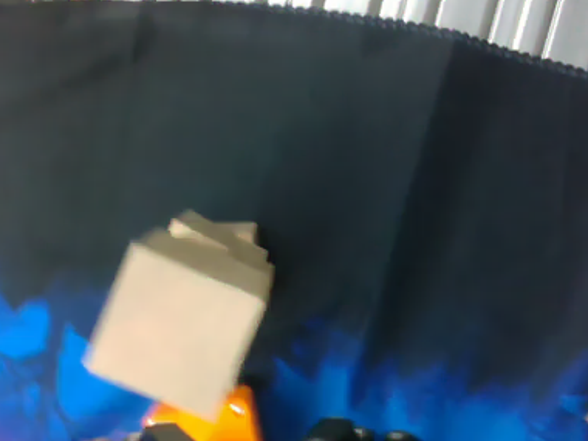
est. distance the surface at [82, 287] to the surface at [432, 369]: 274 mm.
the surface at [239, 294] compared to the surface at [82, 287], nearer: The surface at [239, 294].
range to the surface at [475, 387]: 534 mm.
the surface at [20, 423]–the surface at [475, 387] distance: 356 mm.
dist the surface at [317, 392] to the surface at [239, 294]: 271 mm.
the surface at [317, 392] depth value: 536 mm.
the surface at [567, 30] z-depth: 508 mm.
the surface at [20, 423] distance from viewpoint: 544 mm.
